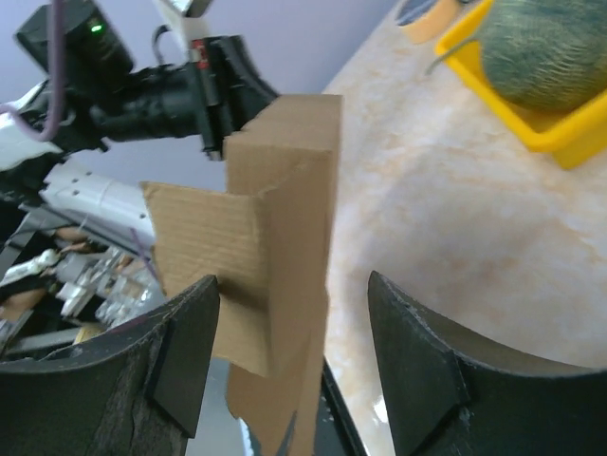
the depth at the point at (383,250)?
Looks like 44.3 cm.
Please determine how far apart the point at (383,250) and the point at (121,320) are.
It comes to 82.2 cm.
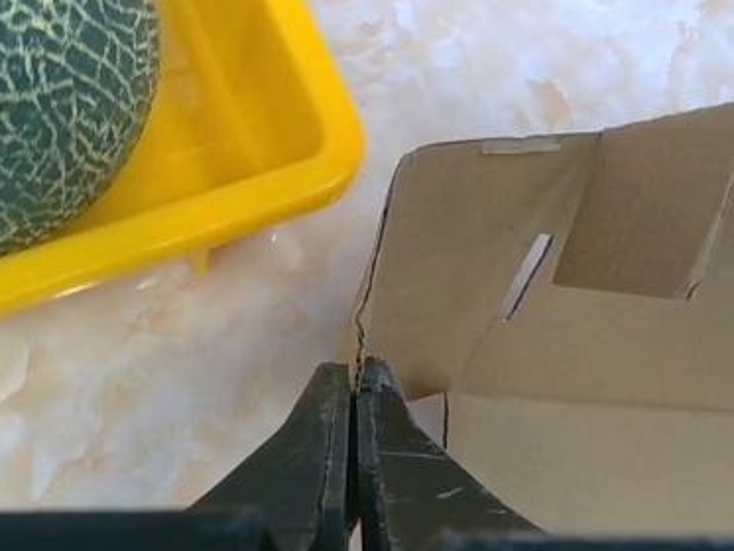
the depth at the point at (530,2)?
Looks like 31.5 cm.
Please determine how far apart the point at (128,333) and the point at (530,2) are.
It comes to 20.5 cm.
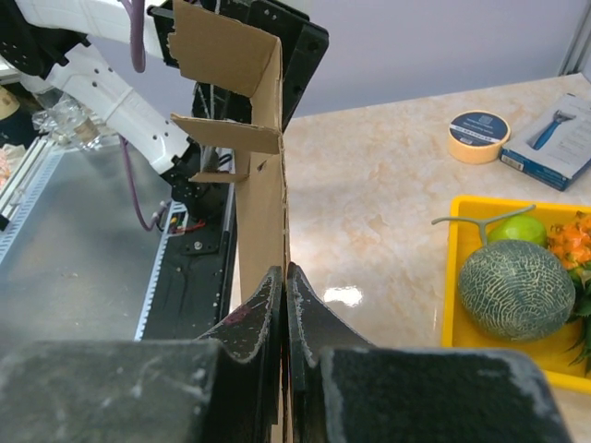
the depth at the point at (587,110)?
Looks like 62.6 cm.
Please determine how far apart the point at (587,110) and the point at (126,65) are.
It comes to 90.3 cm.
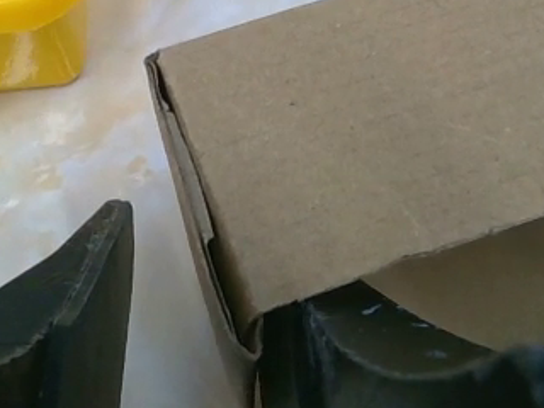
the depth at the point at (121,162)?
Looks like 20.2 cm.
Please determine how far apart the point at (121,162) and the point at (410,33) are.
It comes to 11.4 cm.
